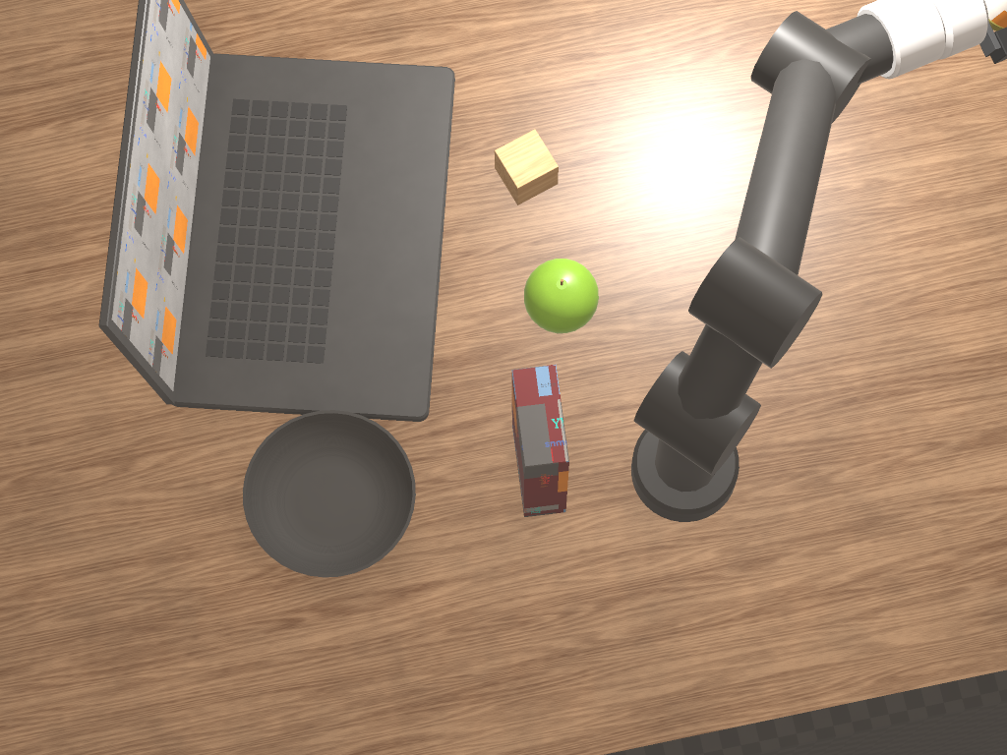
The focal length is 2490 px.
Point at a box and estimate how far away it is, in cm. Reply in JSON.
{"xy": [540, 440], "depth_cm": 214.4}
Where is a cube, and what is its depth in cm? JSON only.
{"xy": [526, 167], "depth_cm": 235.9}
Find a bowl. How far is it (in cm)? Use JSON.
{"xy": [328, 493], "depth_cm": 230.5}
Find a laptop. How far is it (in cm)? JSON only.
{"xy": [277, 226], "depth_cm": 237.7}
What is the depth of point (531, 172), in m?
2.358
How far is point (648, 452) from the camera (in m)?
2.283
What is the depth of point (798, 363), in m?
2.345
